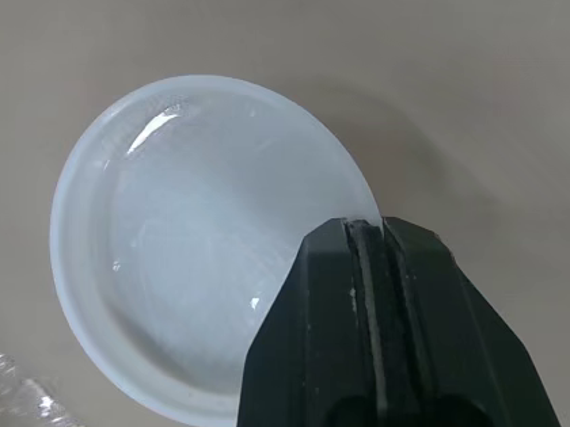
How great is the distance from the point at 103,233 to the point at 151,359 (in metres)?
0.027

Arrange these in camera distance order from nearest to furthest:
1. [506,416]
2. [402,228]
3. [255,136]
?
[506,416]
[402,228]
[255,136]

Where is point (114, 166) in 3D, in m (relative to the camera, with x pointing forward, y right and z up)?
(0.110, -0.035, 0.010)

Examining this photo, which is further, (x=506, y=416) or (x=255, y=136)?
(x=255, y=136)

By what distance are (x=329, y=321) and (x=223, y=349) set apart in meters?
0.055

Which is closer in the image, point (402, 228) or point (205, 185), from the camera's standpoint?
point (402, 228)

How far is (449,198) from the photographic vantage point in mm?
90

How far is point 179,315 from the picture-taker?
0.369 feet

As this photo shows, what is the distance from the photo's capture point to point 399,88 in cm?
9.2

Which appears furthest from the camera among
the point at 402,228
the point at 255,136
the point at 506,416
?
the point at 255,136

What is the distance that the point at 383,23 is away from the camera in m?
0.093

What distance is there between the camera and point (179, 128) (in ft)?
0.358

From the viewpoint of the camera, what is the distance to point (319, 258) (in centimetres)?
7.2

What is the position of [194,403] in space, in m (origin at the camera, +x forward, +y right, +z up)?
(0.110, -0.018, -0.038)

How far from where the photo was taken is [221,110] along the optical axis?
10.7 centimetres

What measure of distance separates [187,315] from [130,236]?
20mm

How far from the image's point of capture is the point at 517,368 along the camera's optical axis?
2.27 inches

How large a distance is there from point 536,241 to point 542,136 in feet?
0.057

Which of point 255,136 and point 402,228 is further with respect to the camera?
point 255,136

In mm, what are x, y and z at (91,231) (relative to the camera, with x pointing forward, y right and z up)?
(110, -39, -3)

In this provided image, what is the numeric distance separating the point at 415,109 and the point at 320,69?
0.060 ft

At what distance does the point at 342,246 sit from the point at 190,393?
5.6cm

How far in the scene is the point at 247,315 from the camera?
4.35 inches
